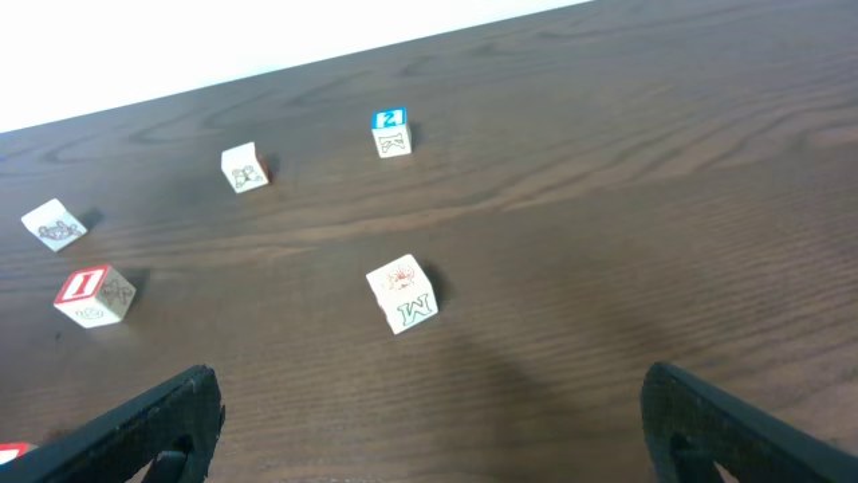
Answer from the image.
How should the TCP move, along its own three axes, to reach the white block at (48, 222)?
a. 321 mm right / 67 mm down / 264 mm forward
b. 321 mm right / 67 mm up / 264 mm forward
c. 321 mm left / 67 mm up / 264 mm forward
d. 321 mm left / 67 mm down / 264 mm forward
d
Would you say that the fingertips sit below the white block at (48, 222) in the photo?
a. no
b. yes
b
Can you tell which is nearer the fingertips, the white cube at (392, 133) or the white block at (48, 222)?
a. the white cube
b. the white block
a
